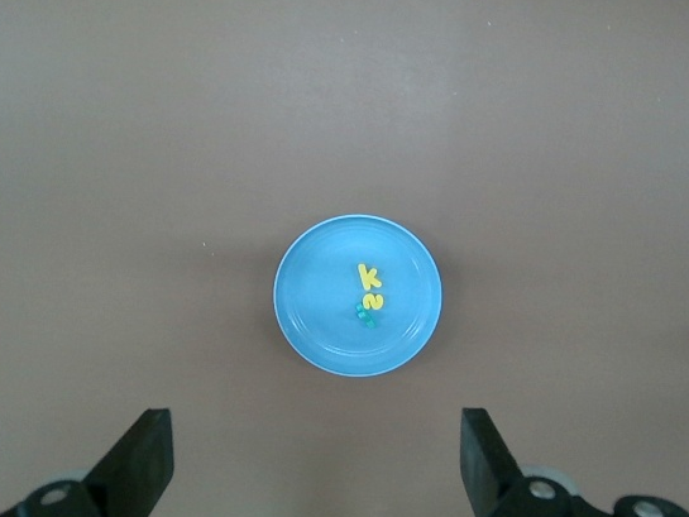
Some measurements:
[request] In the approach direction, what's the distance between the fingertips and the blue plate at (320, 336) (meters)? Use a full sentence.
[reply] Along the tool axis, the blue plate at (320, 336) sits beyond the tool tip by 0.431 m.
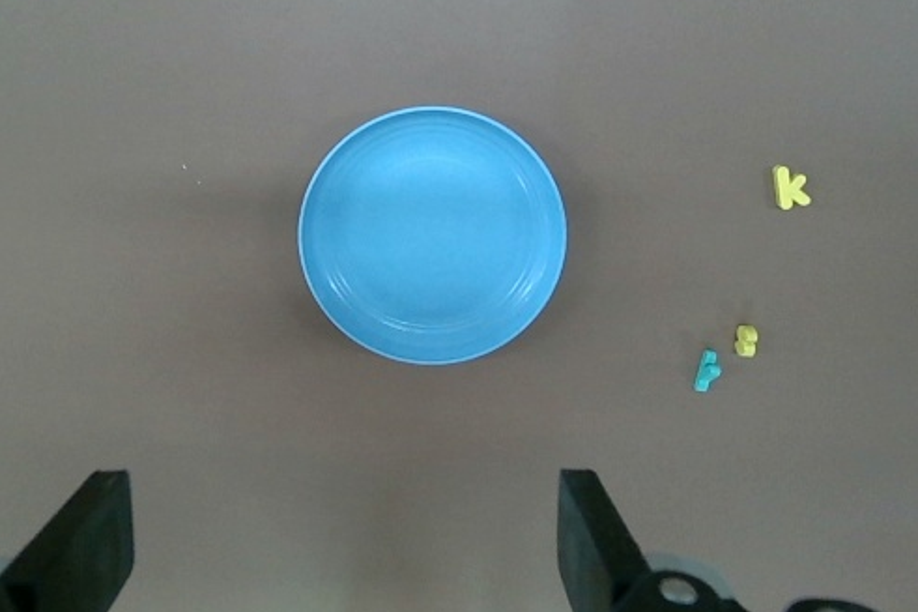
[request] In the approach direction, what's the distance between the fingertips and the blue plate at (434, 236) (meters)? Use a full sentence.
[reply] Along the tool axis, the blue plate at (434, 236) sits beyond the tool tip by 0.392 m.
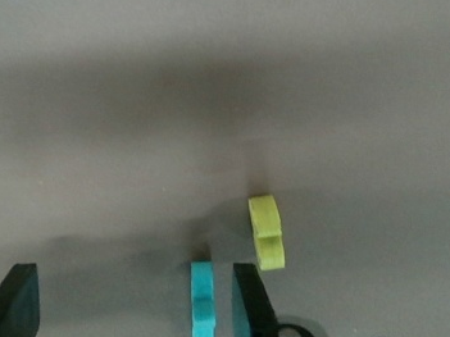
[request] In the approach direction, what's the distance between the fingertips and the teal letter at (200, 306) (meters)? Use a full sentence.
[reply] Along the tool axis, the teal letter at (200, 306) sits beyond the tool tip by 0.013 m.
